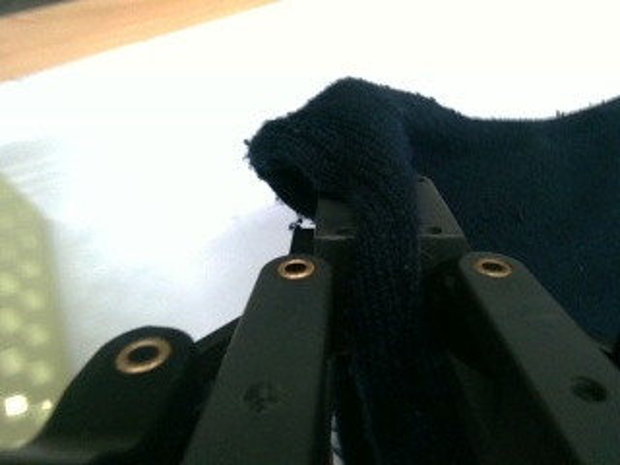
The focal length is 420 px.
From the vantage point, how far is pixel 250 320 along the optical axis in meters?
0.068

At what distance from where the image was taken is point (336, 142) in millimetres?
109

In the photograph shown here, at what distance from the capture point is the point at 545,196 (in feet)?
0.591

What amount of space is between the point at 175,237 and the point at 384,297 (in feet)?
0.478

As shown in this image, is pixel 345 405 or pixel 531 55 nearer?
pixel 345 405

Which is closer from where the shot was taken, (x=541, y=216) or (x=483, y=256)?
(x=483, y=256)

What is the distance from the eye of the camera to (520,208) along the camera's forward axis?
176 mm

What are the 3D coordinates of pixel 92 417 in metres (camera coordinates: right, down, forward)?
(-0.027, 0.023, 0.055)

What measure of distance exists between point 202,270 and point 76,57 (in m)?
0.198

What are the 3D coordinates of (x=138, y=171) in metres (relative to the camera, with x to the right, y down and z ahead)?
(-0.089, -0.032, 0.229)

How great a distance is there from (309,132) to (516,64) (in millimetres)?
217

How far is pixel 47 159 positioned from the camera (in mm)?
235

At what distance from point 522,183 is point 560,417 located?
0.158 m

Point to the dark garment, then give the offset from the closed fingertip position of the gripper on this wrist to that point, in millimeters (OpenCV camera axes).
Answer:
(617,185), offset (134, -19, 84)

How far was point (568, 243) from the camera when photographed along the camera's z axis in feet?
0.565

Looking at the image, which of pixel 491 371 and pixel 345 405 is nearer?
pixel 491 371

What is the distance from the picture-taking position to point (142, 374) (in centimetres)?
6.2

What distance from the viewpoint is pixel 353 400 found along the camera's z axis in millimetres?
89
